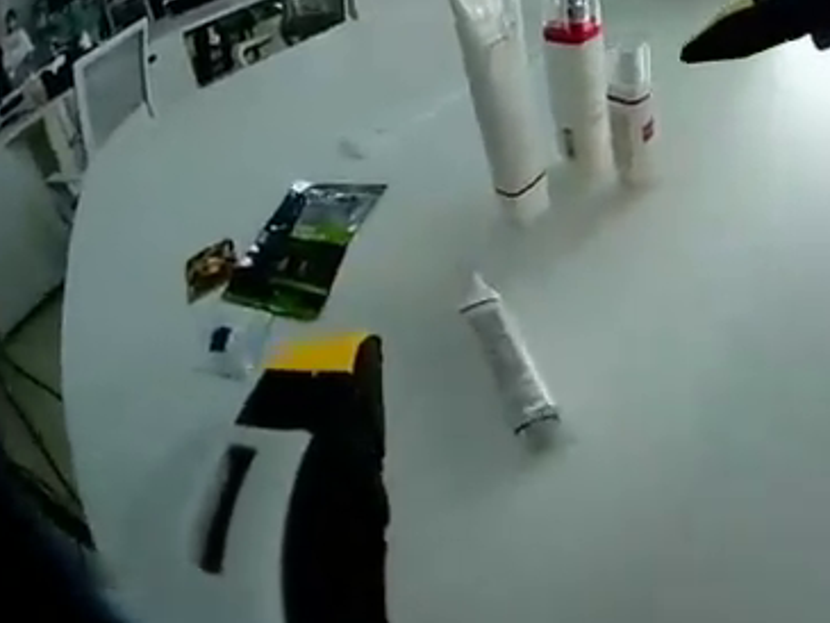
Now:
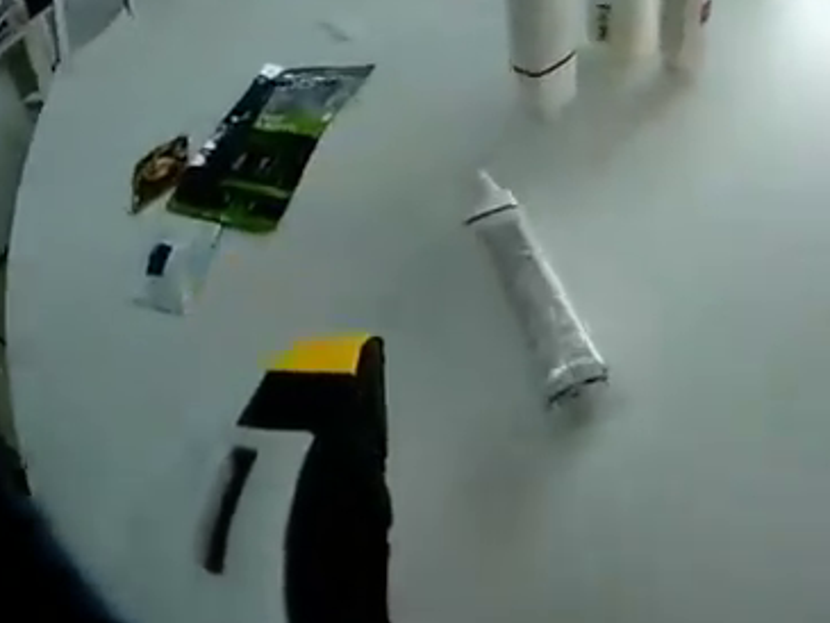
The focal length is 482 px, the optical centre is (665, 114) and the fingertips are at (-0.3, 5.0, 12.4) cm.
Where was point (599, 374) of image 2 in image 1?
[550, 413]
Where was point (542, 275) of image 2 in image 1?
[513, 346]
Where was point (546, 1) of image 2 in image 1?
[511, 138]
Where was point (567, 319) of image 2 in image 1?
[529, 375]
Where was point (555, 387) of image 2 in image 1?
[519, 422]
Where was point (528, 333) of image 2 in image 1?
[503, 387]
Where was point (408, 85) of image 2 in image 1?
[414, 201]
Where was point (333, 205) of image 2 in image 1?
[360, 299]
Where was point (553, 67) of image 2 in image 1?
[526, 188]
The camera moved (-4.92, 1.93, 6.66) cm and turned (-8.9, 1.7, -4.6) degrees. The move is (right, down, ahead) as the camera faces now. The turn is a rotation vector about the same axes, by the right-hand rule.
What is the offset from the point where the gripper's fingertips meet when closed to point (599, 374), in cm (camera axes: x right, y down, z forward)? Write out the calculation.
Same point in image 1: (550, 413)
Lens distortion: too large to triangulate
Depth ≈ 14.2 cm
Right of the camera ≈ -2.2 cm
Down from the camera ≈ 8.6 cm
From the fingertips = (right, down, depth) - fingertips = (-2.2, 8.6, 14.2) - (-0.3, 5.0, 12.4) = (-1.9, 3.6, 1.8) cm
Between the fingers? no
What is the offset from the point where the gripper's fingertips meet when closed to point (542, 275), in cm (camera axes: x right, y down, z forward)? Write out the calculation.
Same point in image 1: (513, 346)
Lens distortion: too large to triangulate
Depth ≈ 16.8 cm
Right of the camera ≈ -4.6 cm
Down from the camera ≈ 6.0 cm
From the fingertips = (right, down, depth) - fingertips = (-4.6, 6.0, 16.8) - (-0.3, 5.0, 12.4) = (-4.3, 1.0, 4.4) cm
Between the fingers? no
